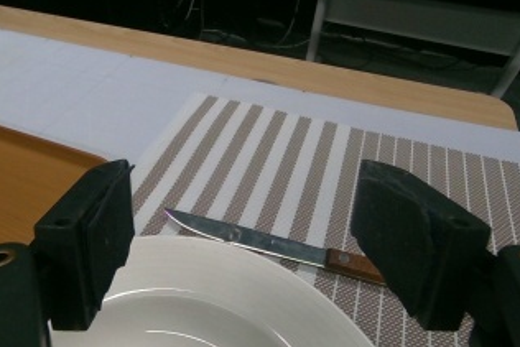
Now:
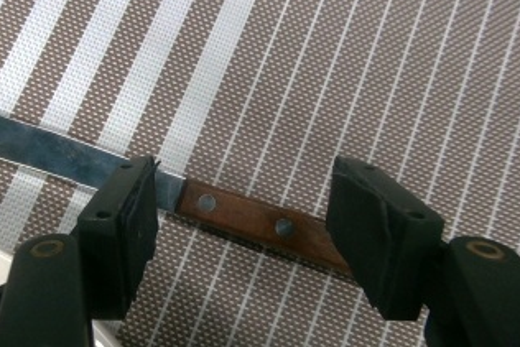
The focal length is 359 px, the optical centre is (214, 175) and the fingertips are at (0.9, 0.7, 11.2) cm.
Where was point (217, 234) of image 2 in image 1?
[351, 280]
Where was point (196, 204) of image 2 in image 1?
[338, 259]
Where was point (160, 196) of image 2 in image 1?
[314, 257]
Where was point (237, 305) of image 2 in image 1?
[374, 327]
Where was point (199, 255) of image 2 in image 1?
[342, 295]
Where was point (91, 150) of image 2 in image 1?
[269, 236]
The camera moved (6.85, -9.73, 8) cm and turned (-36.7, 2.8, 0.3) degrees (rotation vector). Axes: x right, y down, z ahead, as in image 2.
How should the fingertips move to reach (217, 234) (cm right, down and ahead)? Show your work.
In image 1: (351, 280)
Lens distortion: small
Corrected for the turn = (351, 280) rotated by (36.7, -2.8, -0.3) degrees = (334, 41)
Disparity in y = 41 - 234 = -193 px
Pixels from centre = 41 - 175 = -134 px
Depth = (focal length × move down - pixels from centre × move ahead) / disparity = (359 × (-9.73) - (-134) × 8) / (-193) = (-3493.07 - (-1072)) / (-193) = -2421.07 / (-193) = 12.5 cm
Right of the camera = (x - centre x) × depth / focal length = (217 - 214) × 12.5 / 359 = 0.1 cm
Down from the camera = (y - centre y) × depth / focal length = (234 - 175) × 12.5 / 359 = 2.1 cm
From the fingertips = (right, down, depth) - fingertips = (0.1, 2.1, 12.5) - (0.9, 0.7, 11.2) = (-0.8, 1.4, 1.3) cm
If I closed now, would that point be between the fingertips? maybe
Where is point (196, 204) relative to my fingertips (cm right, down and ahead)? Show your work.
In image 1: (338, 259)
Lens distortion: small
Corrected for the turn = (338, 259) rotated by (36.7, -2.8, -0.3) degrees = (325, 19)
Disparity in y = 19 - 204 = -185 px
Pixels from centre = 19 - 175 = -156 px
Depth = (focal length × move down - pixels from centre × move ahead) / disparity = (359 × (-9.73) - (-156) × 8) / (-185) = (-3493.07 - (-1248)) / (-185) = -2245.07 / (-185) = 12.1 cm
Right of the camera = (x - centre x) × depth / focal length = (196 - 214) × 12.1 / 359 = -0.6 cm
Down from the camera = (y - centre y) × depth / focal length = (204 - 175) × 12.1 / 359 = 1.0 cm
From the fingertips = (right, down, depth) - fingertips = (-0.6, 1.0, 12.1) - (0.9, 0.7, 11.2) = (-1.5, 0.3, 0.9) cm
If I closed now, would that point be between the fingertips? maybe
